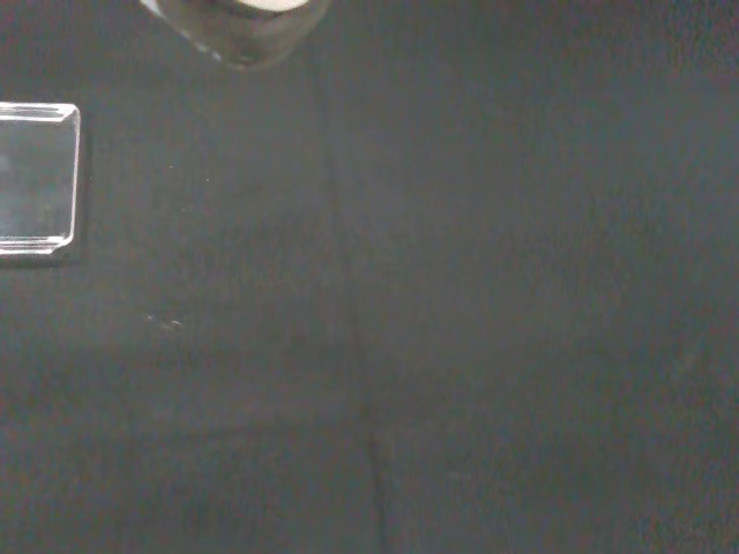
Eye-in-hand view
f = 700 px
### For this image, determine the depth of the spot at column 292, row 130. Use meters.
0.461

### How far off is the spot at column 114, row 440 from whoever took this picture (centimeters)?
34.6

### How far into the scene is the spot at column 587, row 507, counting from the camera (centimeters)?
37.7

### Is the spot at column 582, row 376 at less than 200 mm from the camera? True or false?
false

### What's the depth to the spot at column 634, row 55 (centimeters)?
56.9

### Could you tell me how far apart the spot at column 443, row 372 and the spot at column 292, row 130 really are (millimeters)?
187

